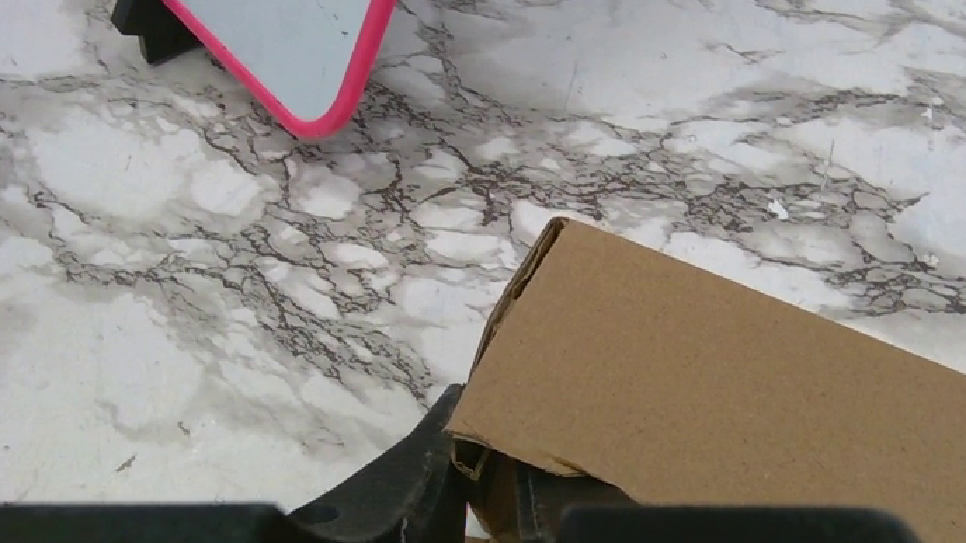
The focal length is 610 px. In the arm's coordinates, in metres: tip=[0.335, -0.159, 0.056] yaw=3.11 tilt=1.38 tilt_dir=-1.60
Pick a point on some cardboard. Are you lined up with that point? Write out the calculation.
Cardboard: at (666, 385)
Spot straight below the gripper: (500, 454)
Offset right in the picture ≈ 0.033 m
Offset up in the picture ≈ -0.016 m (measured parallel to the ground, though from here the point appears above the landing spot)
Picture right, in the arm's axes = (cos(yaw), sin(yaw)) = (cos(3.11), sin(3.11)) = (-1.000, 0.032)
Picture up, in the arm's axes = (-sin(yaw), cos(yaw)) = (-0.032, -1.000)
Move = offset right × picture right + offset up × picture up = 0.033 × (-1.000, 0.032) + (-0.016) × (-0.032, -1.000) = (-0.032, 0.017) m
New position = tip + move = (0.335, -0.159) + (-0.032, 0.017) = (0.303, -0.142) m
Distance to move = √((-0.032)² + 0.017²) = 0.036 m
Lined up (within 0.02 m)? 0.036 ≥ 0.02, so no
